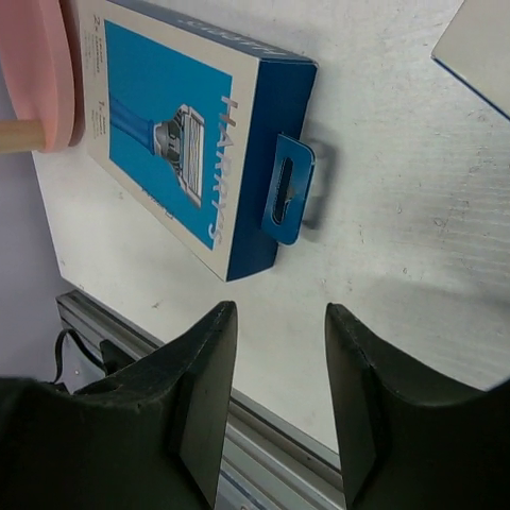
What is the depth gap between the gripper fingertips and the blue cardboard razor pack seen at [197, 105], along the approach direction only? 4.1 in
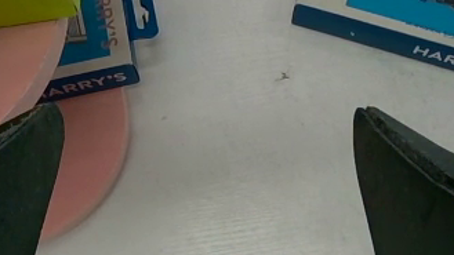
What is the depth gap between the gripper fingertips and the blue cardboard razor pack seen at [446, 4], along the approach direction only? 9.5 in
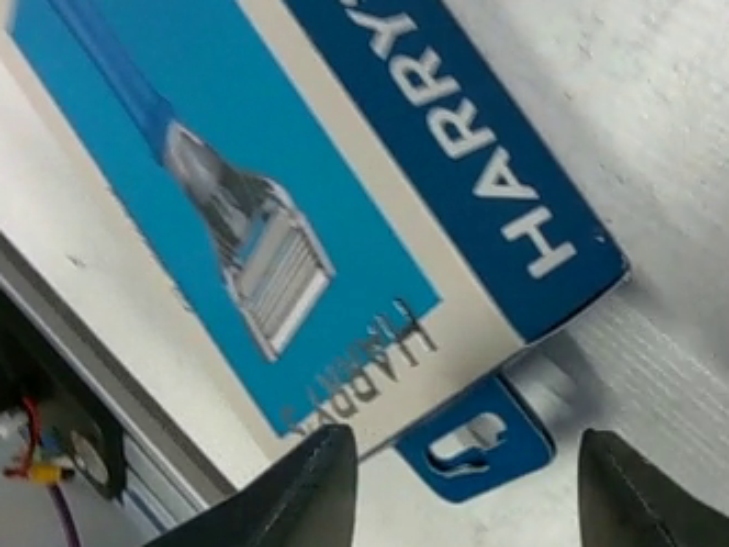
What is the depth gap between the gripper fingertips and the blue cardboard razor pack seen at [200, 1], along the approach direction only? 2.8 in
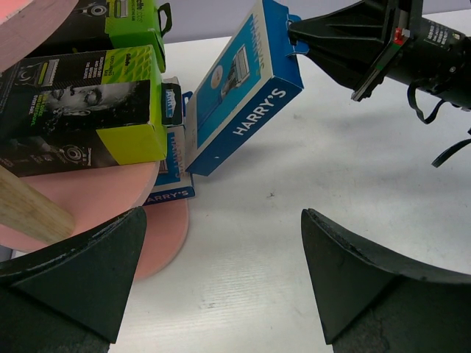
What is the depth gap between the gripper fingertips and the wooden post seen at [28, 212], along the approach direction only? 0.9 in
